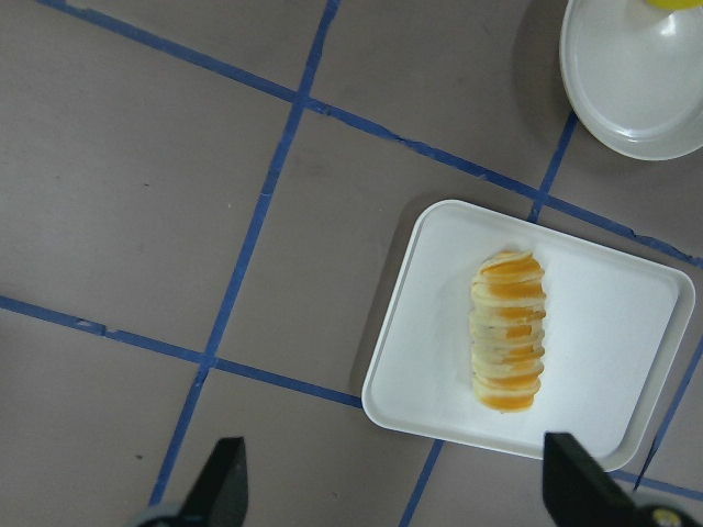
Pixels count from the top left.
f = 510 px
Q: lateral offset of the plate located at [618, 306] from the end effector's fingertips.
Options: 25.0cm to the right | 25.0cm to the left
25.0cm to the right
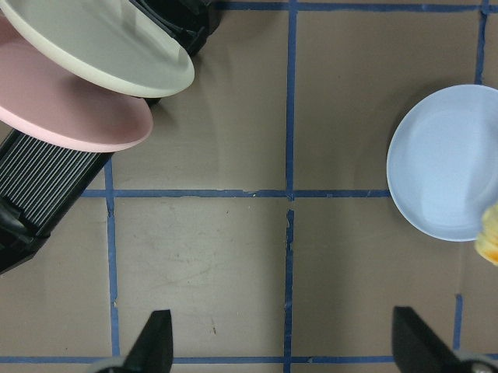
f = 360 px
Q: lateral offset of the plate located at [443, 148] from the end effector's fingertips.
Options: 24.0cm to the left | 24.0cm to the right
24.0cm to the right
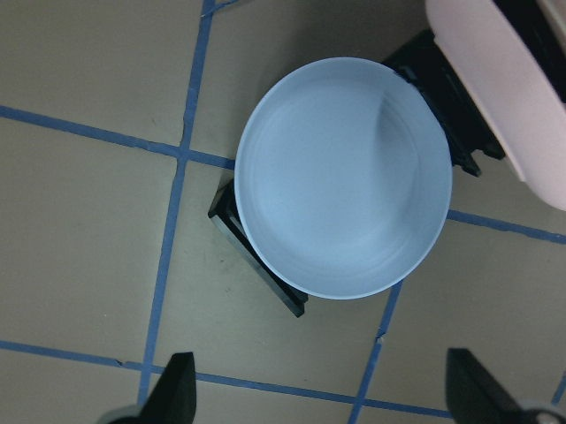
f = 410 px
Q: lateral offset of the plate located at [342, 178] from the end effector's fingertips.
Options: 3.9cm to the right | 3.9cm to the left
3.9cm to the right
